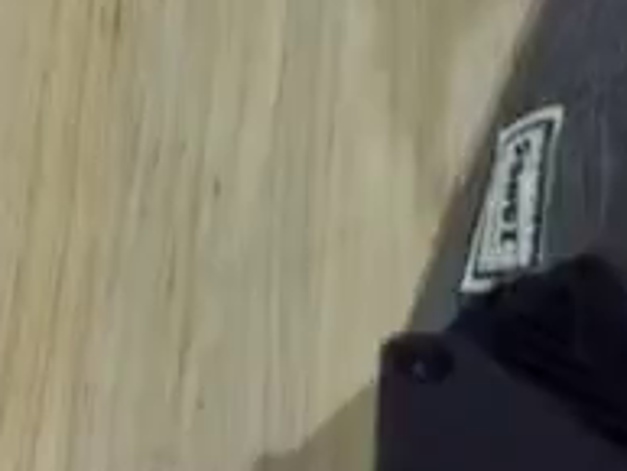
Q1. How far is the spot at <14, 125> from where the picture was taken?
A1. Around 10.8 in.

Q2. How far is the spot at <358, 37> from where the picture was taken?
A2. Around 11.4 in.

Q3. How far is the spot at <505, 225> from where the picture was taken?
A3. Around 9.0 in.

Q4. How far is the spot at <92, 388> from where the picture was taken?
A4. Around 10.0 in.

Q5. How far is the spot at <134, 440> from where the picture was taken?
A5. Around 9.9 in.

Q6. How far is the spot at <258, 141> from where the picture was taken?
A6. Around 11.0 in.

